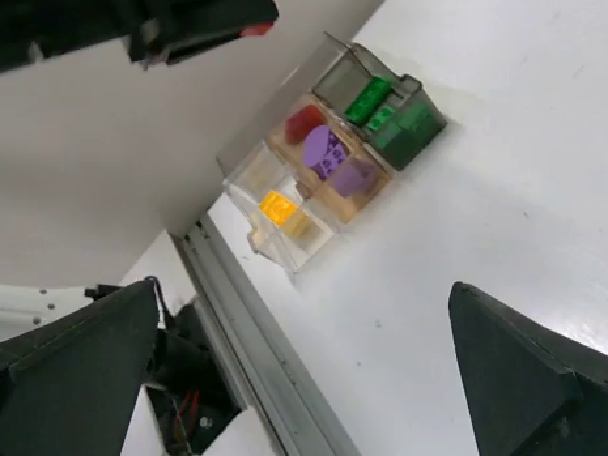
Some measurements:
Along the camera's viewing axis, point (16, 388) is 8.4 cm out.
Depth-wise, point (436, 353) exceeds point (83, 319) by 30.3 cm.
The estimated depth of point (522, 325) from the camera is 10.5 cm.
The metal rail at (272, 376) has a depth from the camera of 53.2 cm.
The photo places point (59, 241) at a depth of 76.9 cm.
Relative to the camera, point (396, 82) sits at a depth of 59.1 cm.
